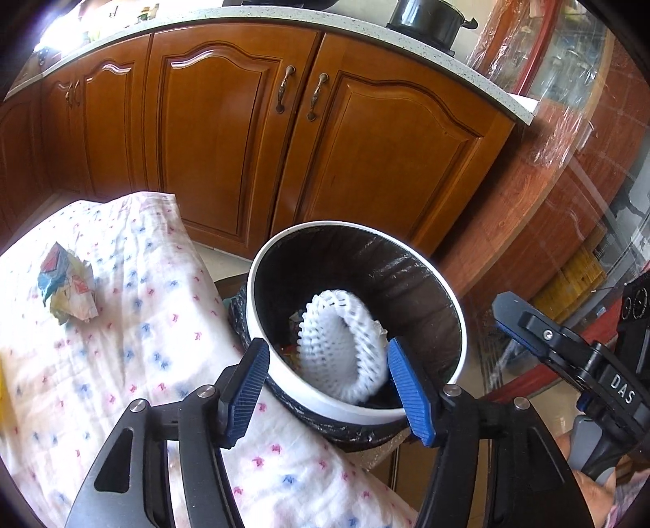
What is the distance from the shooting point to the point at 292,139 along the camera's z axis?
50.5 cm

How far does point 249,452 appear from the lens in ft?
0.43

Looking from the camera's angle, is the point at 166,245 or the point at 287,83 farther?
the point at 287,83

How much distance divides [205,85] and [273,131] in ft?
0.71

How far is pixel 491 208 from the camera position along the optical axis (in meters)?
0.55

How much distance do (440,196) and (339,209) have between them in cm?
25.5

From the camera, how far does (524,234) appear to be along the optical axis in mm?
442

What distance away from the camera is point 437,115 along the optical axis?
1.349 ft

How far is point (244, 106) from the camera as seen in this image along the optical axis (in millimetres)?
450

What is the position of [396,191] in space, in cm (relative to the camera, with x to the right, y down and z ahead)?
(16.1, -20.3, 56.1)

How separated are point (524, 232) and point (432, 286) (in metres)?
0.39

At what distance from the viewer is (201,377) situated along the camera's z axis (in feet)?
0.50

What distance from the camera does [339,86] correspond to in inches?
15.97

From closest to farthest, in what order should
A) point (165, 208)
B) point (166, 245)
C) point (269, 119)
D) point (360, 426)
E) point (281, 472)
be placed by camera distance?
point (281, 472) → point (360, 426) → point (166, 245) → point (165, 208) → point (269, 119)

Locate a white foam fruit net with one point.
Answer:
[341,349]

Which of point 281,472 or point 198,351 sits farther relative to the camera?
point 198,351

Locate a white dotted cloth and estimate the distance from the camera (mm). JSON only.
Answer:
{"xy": [134, 358], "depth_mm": 143}

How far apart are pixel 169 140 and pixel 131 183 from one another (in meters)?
0.27

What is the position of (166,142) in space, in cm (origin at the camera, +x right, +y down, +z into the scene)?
(-44.4, -37.0, 52.3)

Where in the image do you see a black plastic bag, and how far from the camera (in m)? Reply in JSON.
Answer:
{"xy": [426, 304], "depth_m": 0.269}
